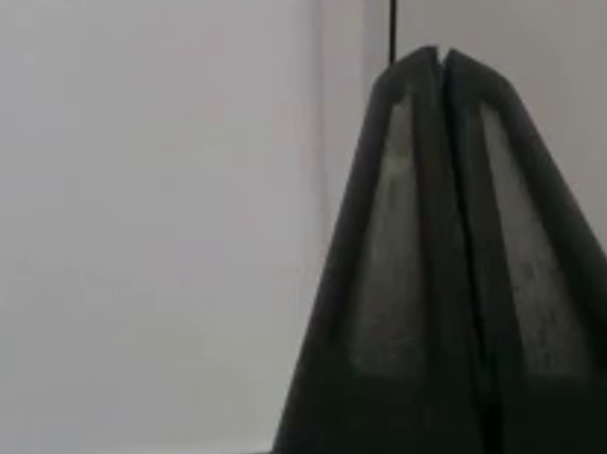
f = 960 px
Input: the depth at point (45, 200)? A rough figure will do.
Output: Roughly 0.82 m
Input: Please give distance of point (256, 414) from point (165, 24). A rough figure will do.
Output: Roughly 0.47 m
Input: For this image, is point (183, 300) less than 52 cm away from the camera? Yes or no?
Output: No
